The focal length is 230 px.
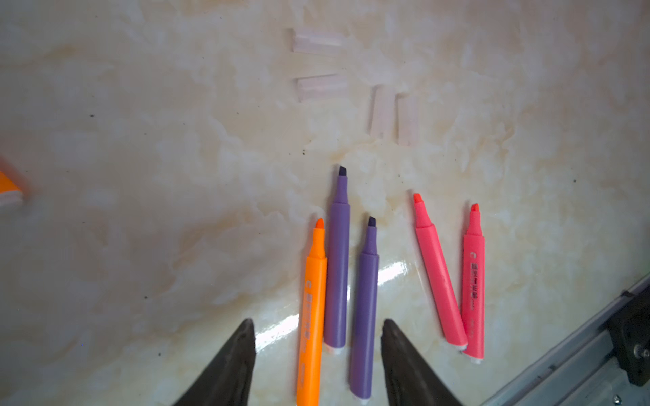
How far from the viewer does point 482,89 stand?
219 millimetres

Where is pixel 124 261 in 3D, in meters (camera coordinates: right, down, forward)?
(-0.118, 0.034, 0.139)

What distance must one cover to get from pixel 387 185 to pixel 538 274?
18.4cm

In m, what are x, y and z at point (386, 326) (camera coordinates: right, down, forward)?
(0.027, 0.046, 0.090)

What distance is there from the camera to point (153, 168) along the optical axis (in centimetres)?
14.6

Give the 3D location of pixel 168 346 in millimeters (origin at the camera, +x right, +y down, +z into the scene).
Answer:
(-94, 85, 142)

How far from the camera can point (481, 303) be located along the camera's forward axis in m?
0.187

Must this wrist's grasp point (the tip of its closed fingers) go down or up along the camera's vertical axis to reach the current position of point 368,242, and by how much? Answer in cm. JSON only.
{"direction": "up", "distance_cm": 2.2}

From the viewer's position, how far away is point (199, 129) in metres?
0.154

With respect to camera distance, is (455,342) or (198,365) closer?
(198,365)

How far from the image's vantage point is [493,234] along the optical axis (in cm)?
21.3

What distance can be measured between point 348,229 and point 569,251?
254 millimetres

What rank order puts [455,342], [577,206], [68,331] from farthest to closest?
[577,206] > [455,342] > [68,331]

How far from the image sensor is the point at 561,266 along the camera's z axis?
233mm

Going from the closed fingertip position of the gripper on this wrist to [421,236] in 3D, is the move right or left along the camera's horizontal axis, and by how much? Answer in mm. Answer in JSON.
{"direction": "right", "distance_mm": 84}

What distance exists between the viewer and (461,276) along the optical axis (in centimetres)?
20.0

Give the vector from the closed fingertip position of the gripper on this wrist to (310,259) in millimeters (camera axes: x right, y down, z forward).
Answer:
(-5, -12, 66)

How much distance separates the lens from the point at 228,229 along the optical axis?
155 millimetres

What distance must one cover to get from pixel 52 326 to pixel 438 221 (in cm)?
27.0

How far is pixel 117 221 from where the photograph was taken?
0.139 meters

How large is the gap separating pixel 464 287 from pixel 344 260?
0.117 meters

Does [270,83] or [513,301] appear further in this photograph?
[513,301]

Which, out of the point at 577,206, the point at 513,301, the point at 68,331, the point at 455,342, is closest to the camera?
the point at 68,331

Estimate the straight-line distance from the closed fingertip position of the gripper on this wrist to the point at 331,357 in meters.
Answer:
0.093

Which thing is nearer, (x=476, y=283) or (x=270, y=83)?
(x=270, y=83)

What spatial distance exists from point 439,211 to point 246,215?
0.528ft

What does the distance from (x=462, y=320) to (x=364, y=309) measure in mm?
97
